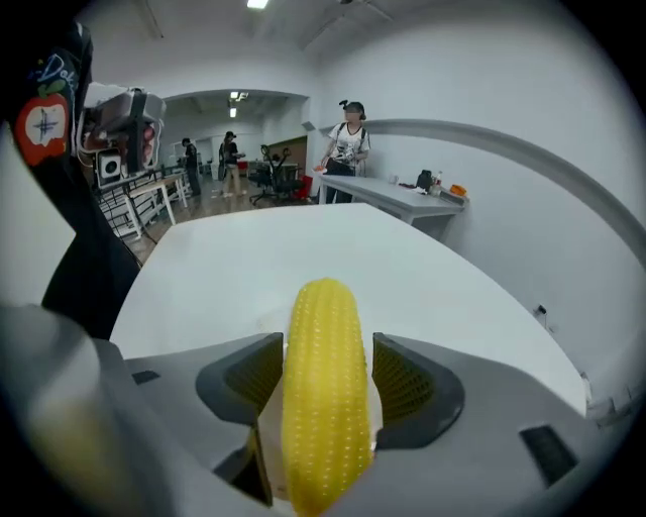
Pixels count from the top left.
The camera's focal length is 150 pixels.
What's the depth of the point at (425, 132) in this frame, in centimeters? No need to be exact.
118

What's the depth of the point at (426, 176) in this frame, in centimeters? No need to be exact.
117

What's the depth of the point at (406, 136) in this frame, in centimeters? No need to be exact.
137

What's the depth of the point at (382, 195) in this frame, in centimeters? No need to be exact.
84

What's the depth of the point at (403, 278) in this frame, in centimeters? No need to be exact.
22

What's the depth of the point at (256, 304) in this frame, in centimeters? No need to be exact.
16

